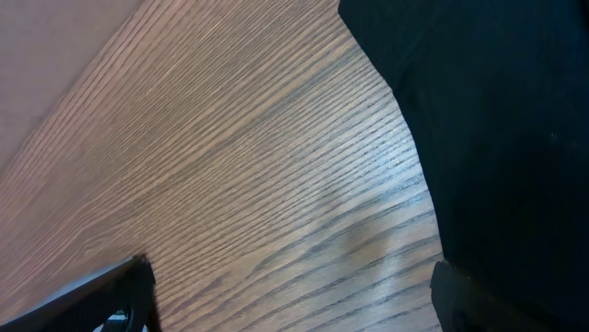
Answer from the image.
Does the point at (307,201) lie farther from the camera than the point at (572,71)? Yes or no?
yes
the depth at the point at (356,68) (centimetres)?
Roughly 18.0 centimetres from the viewpoint.
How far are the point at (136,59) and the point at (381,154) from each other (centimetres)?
My estimate is 23.7 centimetres.
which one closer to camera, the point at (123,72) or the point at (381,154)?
The closer one is the point at (381,154).
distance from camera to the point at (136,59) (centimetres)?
Close to 27.3 centimetres.
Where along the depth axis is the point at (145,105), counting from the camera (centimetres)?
It's roughly 26.4 centimetres from the lens.
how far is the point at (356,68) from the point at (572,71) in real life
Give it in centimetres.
approx 10.0 centimetres
